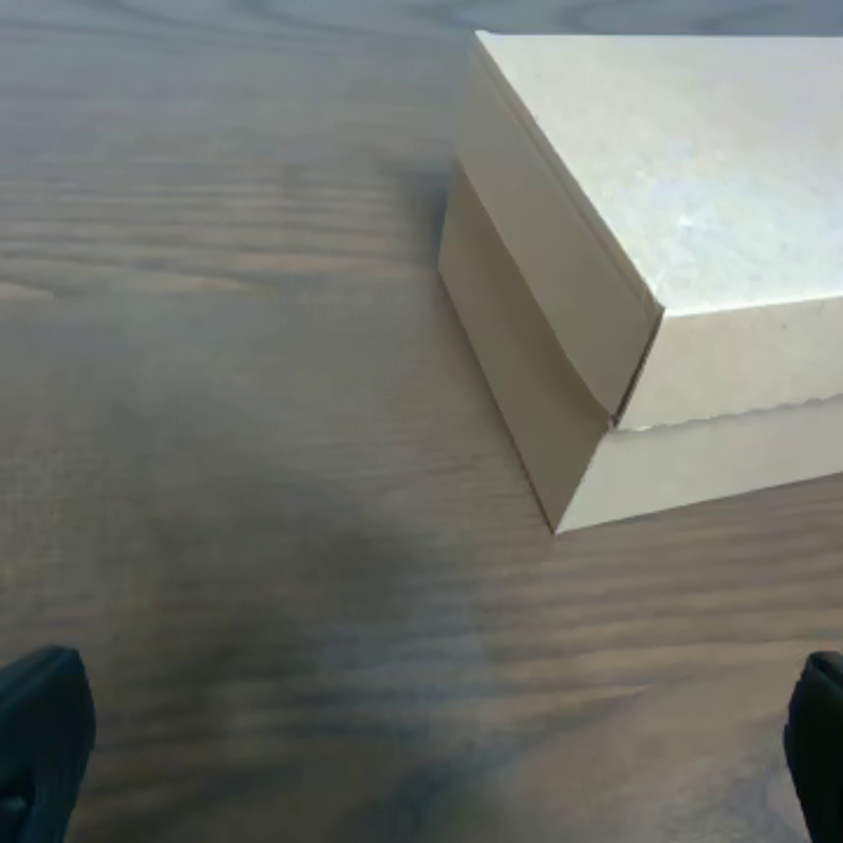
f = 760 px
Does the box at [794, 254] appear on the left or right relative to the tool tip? right
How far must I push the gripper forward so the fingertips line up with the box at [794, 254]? 11.7 centimeters
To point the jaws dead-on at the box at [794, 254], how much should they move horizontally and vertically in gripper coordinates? 9.0 centimeters right / 2.7 centimeters up
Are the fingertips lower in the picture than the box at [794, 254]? yes
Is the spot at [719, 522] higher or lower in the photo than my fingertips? higher
